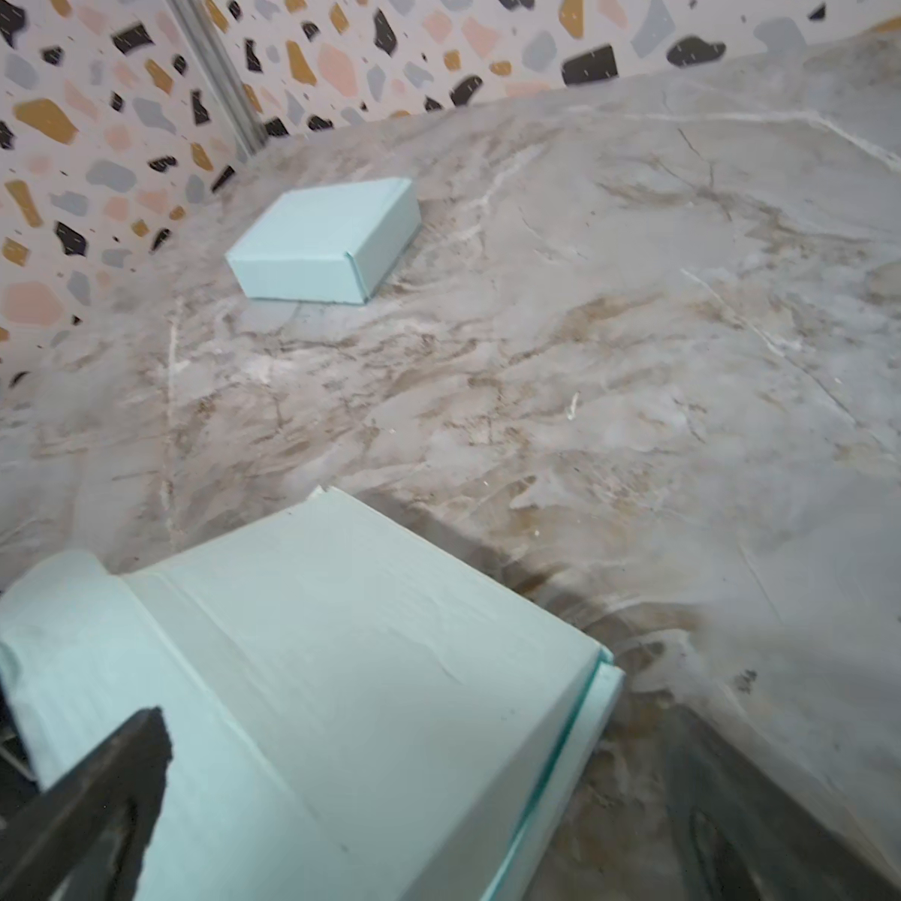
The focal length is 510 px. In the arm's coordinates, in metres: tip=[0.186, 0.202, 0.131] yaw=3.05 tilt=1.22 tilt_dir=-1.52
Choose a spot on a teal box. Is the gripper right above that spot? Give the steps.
Teal box: at (321, 248)
Where the gripper would land: (478, 785)
Gap right in the picture ≈ -0.103 m
Gap up in the picture ≈ 0.360 m
Picture right, in the arm's axes = (cos(yaw), sin(yaw)) = (cos(3.05), sin(3.05)) = (-0.996, 0.091)
Picture up, in the arm's axes = (-sin(yaw), cos(yaw)) = (-0.091, -0.996)
Move = gap right × picture right + gap up × picture up = -0.103 × (-0.996, 0.091) + 0.360 × (-0.091, -0.996) = (0.070, -0.368) m
Target = tip + move = (0.186, 0.202) + (0.070, -0.368) = (0.256, -0.166) m
Distance to move = √(0.070² + (-0.368)²) = 0.375 m
Lined up (within 0.02 m)? 0.375 ≥ 0.02, so no
